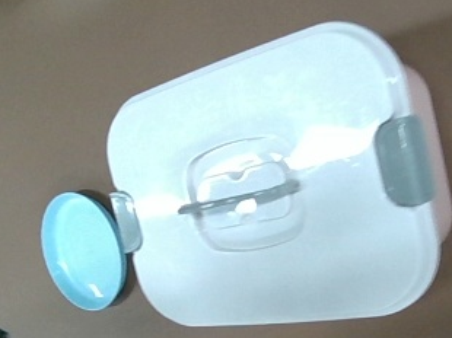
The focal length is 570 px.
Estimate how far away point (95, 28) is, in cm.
76.8
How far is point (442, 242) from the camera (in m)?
0.579
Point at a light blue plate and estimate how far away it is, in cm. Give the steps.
Position in the image: (85, 257)
Edge pixels: (66, 193), (99, 309)
Size in the image = √((99 − 66)² + (309 − 193)²) = 121 px
Real size ≈ 18.4 cm
Depth = focal length × real size ÷ size in the image = 570 × 18.4 ÷ 121 = 86.7 cm
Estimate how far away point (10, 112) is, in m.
0.905
